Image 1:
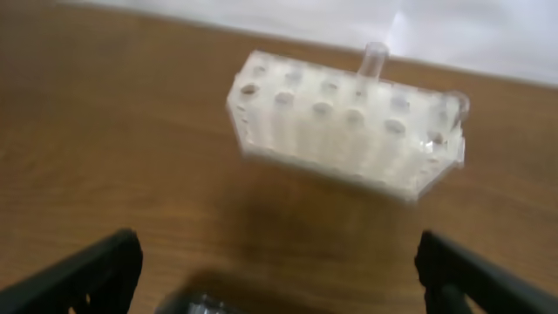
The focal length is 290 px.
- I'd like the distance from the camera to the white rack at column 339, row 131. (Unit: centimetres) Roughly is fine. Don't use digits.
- Twenty-two centimetres
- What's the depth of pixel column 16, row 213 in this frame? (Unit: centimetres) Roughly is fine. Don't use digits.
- Twenty-nine centimetres
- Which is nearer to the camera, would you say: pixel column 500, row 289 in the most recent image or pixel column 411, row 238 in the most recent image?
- Pixel column 500, row 289 in the most recent image
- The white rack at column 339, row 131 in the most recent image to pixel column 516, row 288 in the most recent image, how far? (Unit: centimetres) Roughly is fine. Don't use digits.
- Seventeen centimetres
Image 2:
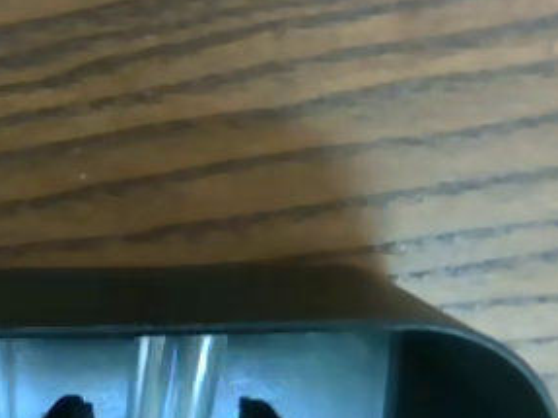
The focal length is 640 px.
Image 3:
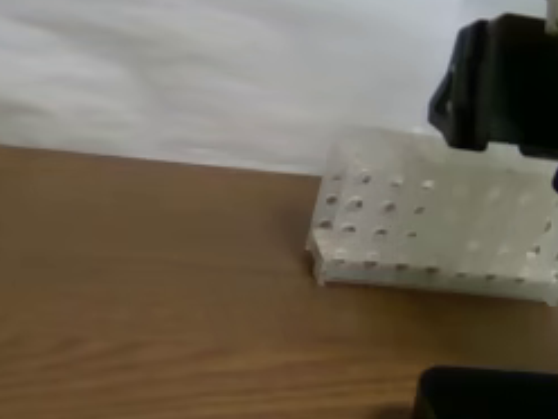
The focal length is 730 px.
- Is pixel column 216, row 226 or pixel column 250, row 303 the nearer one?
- Pixel column 250, row 303
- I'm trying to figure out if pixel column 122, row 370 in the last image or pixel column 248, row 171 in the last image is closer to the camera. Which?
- Pixel column 122, row 370 in the last image
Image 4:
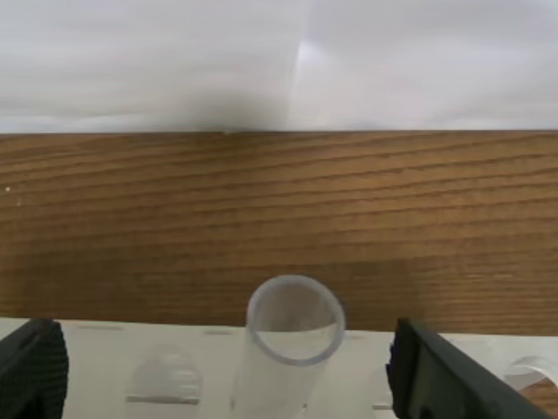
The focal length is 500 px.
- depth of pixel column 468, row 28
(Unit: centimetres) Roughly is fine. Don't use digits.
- Twenty-three centimetres
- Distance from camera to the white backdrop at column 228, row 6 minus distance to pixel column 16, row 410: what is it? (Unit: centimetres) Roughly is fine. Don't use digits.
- Fourteen centimetres
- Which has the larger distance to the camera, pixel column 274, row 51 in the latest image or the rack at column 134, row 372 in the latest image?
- Pixel column 274, row 51 in the latest image
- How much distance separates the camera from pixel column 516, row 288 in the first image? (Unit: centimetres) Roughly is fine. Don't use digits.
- Six centimetres
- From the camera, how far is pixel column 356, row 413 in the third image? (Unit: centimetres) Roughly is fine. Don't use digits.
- Thirty-nine centimetres
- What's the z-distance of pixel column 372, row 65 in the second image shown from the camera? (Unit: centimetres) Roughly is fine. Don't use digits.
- Twelve centimetres
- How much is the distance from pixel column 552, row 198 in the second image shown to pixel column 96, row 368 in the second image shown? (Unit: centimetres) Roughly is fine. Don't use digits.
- Ten centimetres
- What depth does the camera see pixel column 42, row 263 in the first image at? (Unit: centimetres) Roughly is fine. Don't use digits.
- Twenty-seven centimetres
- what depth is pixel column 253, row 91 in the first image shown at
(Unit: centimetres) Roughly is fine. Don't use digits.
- Twenty-four centimetres
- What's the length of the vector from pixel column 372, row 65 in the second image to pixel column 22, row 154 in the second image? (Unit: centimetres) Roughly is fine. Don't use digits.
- Seven centimetres
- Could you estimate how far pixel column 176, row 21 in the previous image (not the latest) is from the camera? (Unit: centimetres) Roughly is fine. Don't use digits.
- Fifty-nine centimetres
